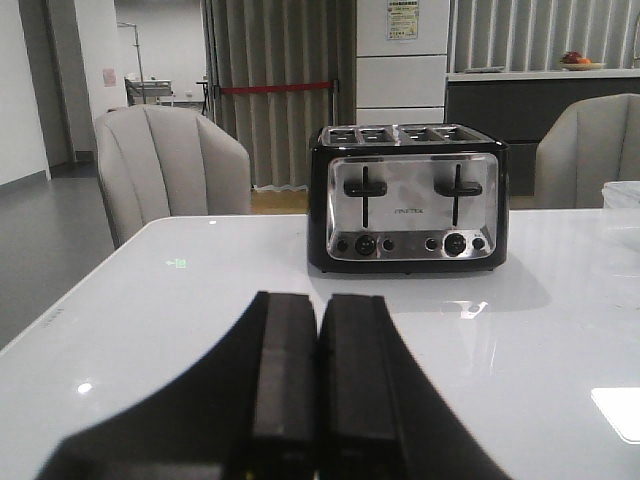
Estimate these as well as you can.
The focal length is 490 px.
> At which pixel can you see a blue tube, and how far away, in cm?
Not visible.
> Any toaster in view? Answer yes or no.
Yes.
> Locate a grey chair with one point.
<169, 169>
